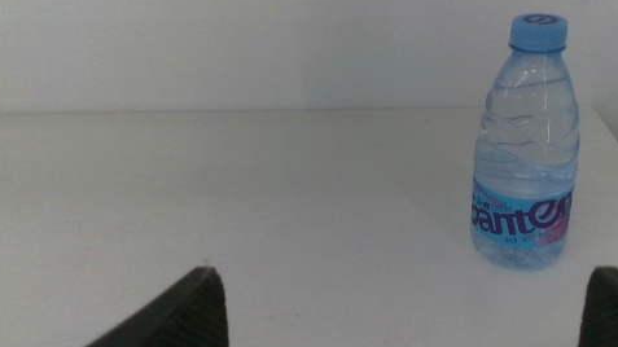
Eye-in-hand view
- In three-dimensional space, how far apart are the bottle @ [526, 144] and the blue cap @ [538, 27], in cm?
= 7.1
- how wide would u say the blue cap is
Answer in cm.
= 3.1
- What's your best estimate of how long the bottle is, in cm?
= 16.5
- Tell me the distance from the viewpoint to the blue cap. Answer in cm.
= 33.6
